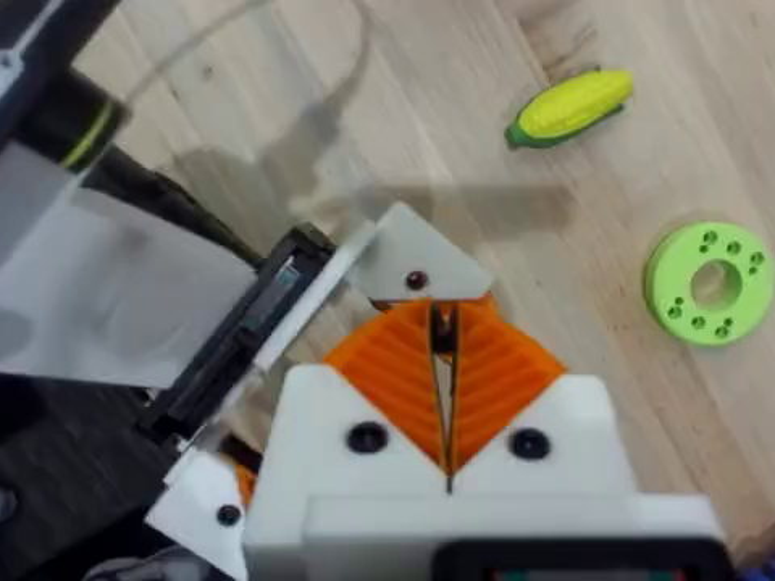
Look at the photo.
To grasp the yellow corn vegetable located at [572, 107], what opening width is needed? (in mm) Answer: 35 mm
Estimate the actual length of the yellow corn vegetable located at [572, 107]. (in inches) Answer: 3.6 in
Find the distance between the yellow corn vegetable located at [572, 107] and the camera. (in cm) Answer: 38.3 cm
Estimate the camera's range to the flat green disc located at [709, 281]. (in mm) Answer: 433 mm
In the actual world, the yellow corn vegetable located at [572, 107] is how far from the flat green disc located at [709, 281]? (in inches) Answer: 6.6 in
